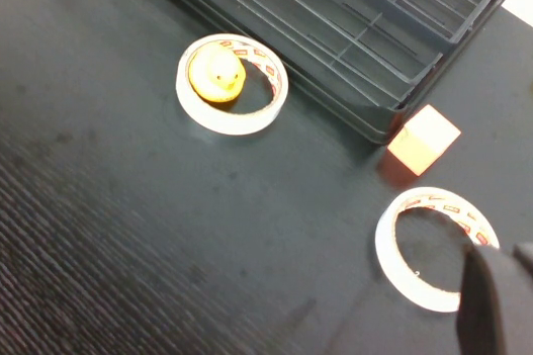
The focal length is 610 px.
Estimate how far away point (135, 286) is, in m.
0.410
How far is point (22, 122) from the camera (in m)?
0.455
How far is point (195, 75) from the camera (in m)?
0.493
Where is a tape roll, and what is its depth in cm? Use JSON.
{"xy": [227, 122], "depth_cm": 48.7}
